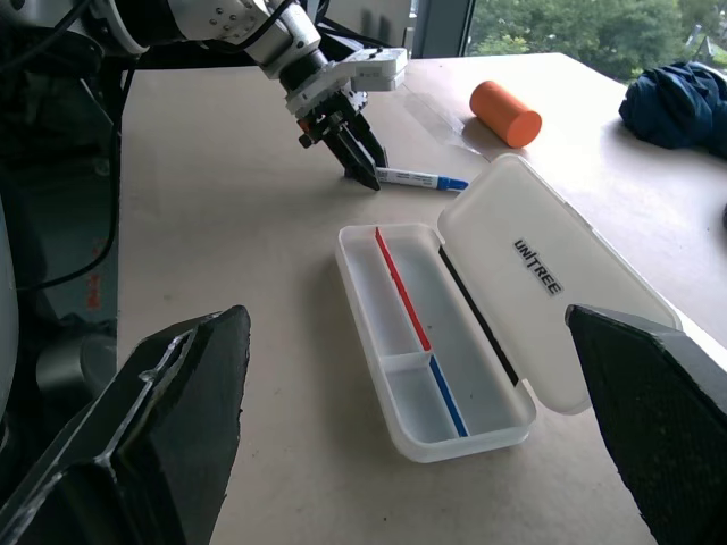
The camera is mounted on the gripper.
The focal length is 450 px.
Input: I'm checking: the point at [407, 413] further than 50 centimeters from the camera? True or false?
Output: false
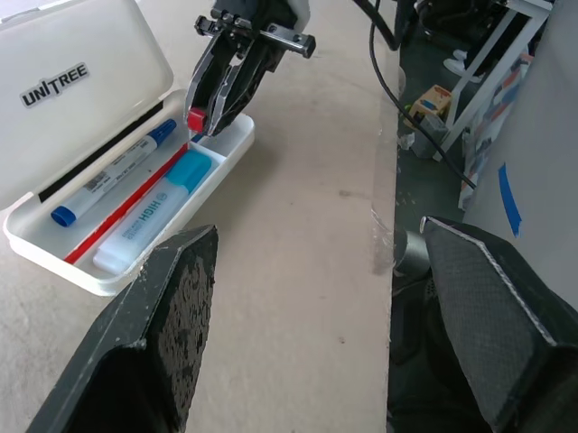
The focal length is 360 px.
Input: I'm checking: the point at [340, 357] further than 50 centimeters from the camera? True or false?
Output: false
